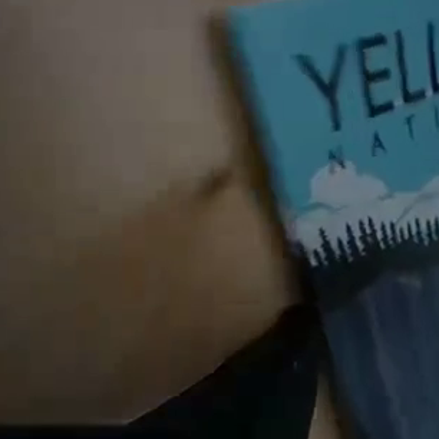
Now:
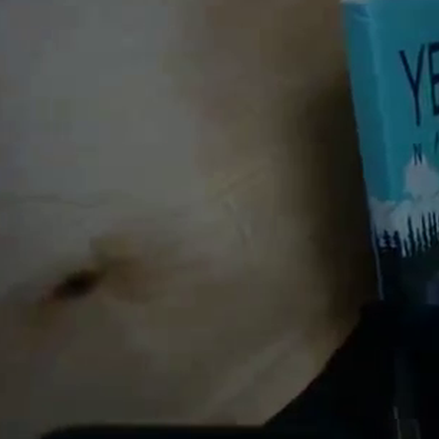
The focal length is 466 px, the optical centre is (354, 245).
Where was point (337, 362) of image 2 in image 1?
on the gripper
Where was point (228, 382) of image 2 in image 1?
hidden
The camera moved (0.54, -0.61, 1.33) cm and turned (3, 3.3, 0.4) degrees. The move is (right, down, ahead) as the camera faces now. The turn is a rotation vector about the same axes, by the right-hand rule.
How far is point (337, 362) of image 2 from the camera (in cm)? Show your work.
In image 1: it moves with the camera, so can't triangulate
Depth by eye ≈ 7.5 cm
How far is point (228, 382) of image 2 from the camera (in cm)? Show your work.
In image 1: hidden, so can't triangulate
Depth by eye ≈ 9.9 cm
